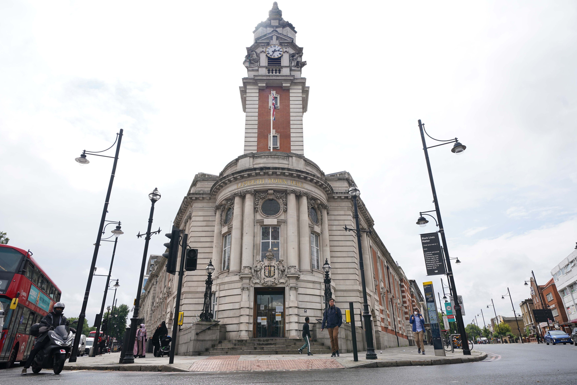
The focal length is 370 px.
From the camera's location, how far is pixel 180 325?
24.2m

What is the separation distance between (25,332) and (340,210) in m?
21.3

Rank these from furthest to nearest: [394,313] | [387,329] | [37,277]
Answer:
[394,313] > [387,329] > [37,277]

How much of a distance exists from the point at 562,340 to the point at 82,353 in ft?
144

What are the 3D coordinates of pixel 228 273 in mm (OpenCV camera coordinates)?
(-3922, 5319, 24047)

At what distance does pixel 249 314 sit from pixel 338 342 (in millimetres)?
6806

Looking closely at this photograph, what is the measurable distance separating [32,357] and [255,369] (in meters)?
5.65

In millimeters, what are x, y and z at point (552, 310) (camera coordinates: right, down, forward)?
(50927, 22800, 70875)

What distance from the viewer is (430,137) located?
59.3 ft

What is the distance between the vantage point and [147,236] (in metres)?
15.7

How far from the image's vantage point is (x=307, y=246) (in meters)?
24.4

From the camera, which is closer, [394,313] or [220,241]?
[220,241]

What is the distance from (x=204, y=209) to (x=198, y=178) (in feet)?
10.6

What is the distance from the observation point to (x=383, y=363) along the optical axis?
10727 millimetres

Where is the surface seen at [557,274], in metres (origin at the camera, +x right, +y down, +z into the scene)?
(49.75, 15.07, 67.88)

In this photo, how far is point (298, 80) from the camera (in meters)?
35.0

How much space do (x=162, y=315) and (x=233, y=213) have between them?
19.9 m

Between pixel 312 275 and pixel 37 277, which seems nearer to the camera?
pixel 37 277

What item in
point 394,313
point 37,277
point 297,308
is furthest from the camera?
point 394,313

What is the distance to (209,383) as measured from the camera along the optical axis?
22.2 ft

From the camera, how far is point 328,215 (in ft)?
95.0

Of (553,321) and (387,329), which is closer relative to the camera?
(387,329)

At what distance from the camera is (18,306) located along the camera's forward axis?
12352mm
